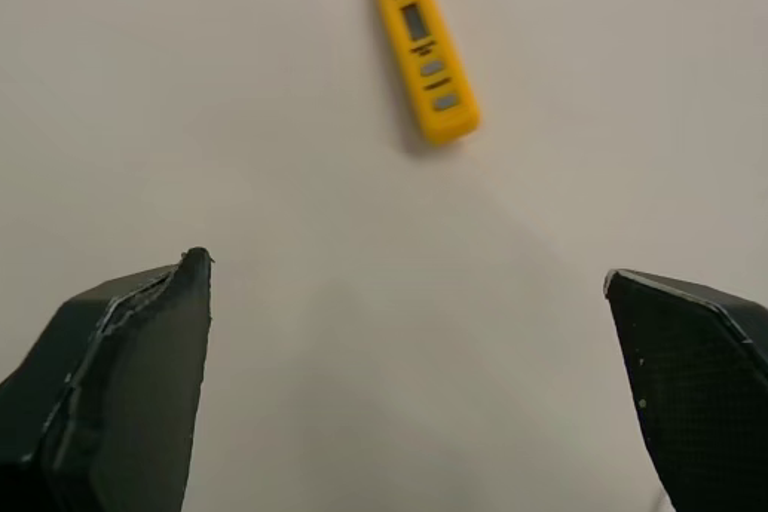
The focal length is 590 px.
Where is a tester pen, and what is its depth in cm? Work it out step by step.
Location: (424, 54)
Edges: (396, 59), (450, 38)
Apparent size = sqrt((450 - 396)**2 + (59 - 38)**2) = 58 px
Actual size ~ 1.8 cm
Distance = focal length * actual size / apparent size = 590 * 1.8 / 58 = 18.3 cm
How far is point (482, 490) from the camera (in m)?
0.138
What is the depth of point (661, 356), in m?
0.082
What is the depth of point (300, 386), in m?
0.147
